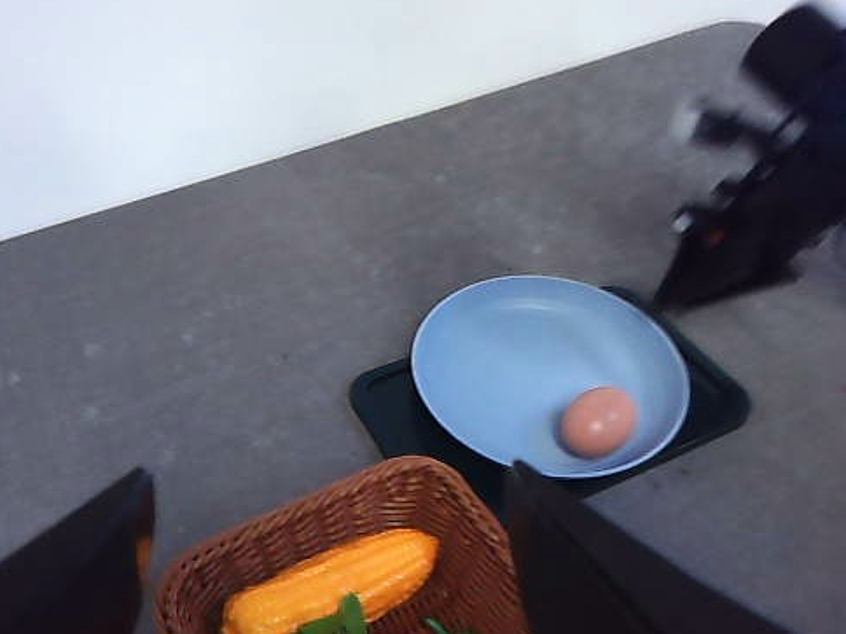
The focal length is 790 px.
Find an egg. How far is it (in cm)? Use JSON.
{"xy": [600, 418], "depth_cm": 56.7}
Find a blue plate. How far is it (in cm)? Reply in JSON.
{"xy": [506, 348], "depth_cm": 65.9}
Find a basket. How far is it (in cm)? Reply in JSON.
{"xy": [413, 491], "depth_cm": 50.4}
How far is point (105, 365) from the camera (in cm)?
67.6
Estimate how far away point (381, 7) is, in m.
0.858
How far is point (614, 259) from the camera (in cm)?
74.5
